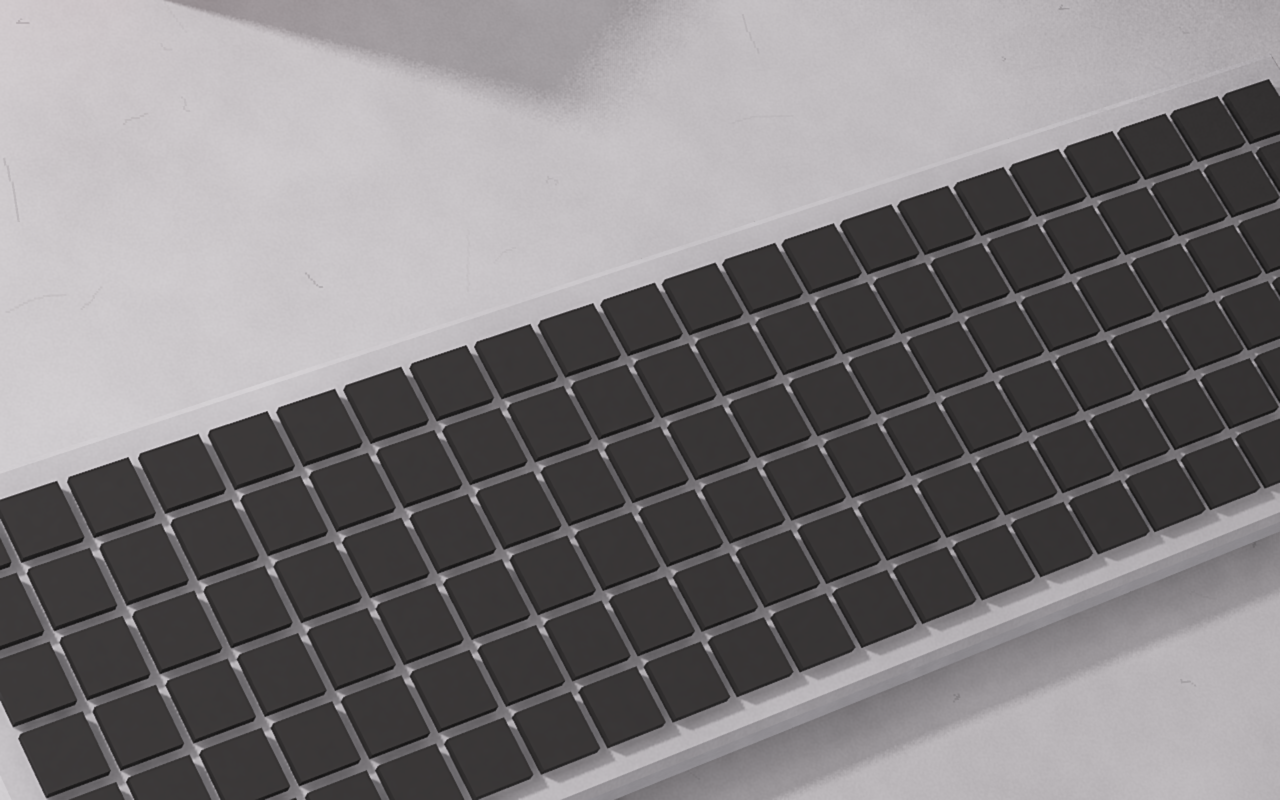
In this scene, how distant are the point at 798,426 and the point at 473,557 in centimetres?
9.9

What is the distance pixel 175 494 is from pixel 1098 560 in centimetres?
24.5

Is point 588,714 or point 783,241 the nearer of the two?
point 588,714

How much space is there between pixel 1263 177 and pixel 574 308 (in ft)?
0.70

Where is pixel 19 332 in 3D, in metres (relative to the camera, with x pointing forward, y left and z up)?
(0.945, 0.155, 0.017)

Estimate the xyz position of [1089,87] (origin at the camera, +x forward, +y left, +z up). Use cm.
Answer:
(108.4, -12.9, 8.9)

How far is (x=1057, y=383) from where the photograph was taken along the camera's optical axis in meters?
1.01

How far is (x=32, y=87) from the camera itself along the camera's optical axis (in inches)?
38.56

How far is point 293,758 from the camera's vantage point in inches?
35.21

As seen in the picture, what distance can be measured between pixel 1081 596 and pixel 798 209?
0.424 feet

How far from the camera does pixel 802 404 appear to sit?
98.6cm

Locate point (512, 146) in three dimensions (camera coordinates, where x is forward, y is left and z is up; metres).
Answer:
(1.015, 0.034, 0.068)

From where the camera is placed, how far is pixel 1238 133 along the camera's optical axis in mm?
1070

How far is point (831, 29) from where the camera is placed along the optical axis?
1066mm

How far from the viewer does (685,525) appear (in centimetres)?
95.6

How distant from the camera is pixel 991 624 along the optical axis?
0.97 metres

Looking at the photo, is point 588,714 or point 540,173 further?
point 540,173

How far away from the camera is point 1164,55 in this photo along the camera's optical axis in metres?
1.10

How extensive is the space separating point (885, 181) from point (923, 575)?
121 mm

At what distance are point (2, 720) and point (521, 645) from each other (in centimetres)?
12.9
